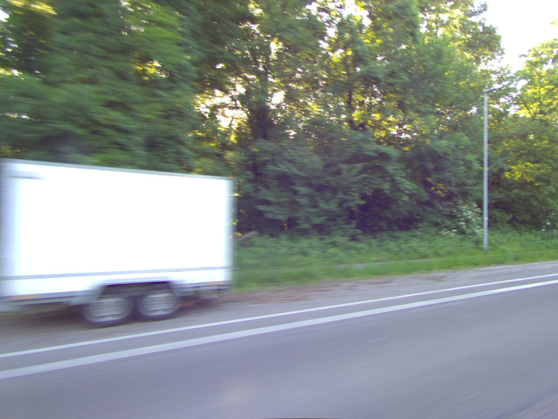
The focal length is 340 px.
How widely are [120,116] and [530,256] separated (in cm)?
1621

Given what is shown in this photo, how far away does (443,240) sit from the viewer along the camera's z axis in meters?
17.5

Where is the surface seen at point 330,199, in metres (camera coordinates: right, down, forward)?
(2.45, -0.47, 16.08)

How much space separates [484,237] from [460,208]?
82.7 inches

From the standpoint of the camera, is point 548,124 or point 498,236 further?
point 548,124

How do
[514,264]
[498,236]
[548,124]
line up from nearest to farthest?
[514,264], [498,236], [548,124]

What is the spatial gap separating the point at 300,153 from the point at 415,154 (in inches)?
272

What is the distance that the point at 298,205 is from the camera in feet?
59.6

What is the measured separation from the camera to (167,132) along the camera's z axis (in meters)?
13.4

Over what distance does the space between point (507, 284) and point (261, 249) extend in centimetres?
803

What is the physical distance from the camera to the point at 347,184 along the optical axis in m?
16.4

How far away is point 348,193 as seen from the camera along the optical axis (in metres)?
15.9

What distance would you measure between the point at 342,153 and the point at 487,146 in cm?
1307

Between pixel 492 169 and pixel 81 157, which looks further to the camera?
pixel 492 169

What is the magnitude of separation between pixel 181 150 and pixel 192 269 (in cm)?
860

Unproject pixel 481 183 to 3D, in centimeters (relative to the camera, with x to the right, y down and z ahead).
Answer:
(1266, -156, 2068)

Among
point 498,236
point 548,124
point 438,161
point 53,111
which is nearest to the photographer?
point 53,111

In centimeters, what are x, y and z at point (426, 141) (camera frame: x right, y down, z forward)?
(807, -354, 1825)

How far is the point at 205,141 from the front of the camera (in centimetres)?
1708

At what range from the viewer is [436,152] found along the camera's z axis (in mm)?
17785

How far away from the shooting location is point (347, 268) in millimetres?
9991

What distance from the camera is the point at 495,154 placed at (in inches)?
868
